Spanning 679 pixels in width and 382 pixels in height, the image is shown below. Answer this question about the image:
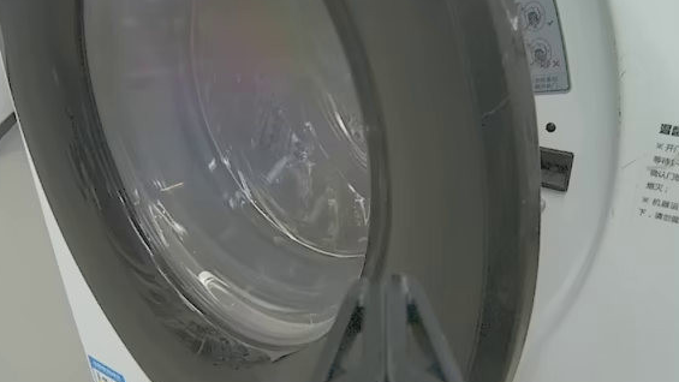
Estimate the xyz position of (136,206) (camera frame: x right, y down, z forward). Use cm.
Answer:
(-16.6, 1.2, 48.7)

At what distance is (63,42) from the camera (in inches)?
17.37

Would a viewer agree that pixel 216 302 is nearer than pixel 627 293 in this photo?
No

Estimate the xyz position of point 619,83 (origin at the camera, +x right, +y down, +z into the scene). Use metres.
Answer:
(0.124, -0.048, 0.256)

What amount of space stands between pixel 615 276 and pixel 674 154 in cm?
7.0

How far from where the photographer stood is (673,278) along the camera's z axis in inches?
10.76

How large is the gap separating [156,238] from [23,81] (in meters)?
0.160

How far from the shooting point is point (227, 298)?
1.533ft

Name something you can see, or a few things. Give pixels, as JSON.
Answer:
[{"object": "door", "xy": [427, 67]}]

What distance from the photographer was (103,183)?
0.485m

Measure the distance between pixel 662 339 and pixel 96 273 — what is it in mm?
436

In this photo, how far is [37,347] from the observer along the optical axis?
2.906ft

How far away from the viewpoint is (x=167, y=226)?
19.19 inches

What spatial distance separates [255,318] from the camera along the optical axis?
45.2 centimetres

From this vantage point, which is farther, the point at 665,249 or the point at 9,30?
the point at 9,30

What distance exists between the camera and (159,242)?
1.603 ft
